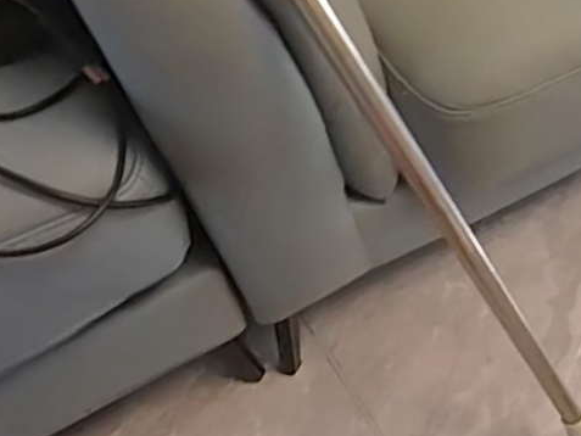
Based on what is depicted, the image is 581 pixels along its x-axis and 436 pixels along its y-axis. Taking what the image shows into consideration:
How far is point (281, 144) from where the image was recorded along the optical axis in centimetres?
57.6

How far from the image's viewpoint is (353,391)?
83.8 centimetres

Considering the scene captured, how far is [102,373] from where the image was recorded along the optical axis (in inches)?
26.98

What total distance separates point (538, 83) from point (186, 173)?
30.9 cm

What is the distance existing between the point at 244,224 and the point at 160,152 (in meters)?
0.12

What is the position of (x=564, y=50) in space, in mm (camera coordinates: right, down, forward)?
(250, -155, 584)

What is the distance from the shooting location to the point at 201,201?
609mm

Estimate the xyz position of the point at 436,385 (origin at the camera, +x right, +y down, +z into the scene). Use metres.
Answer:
(0.177, 0.200, 0.817)

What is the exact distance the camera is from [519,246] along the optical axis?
2.944 ft

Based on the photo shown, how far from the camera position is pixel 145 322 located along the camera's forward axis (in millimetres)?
671

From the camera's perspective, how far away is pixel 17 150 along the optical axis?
1.838ft

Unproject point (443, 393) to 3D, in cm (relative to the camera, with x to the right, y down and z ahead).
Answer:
(18.4, 20.9, 80.9)

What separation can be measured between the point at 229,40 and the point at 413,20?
206mm

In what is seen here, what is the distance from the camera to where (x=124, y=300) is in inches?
24.77

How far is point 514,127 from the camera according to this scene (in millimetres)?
593

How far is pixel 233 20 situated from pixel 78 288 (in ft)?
0.80

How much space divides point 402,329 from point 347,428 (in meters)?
0.14
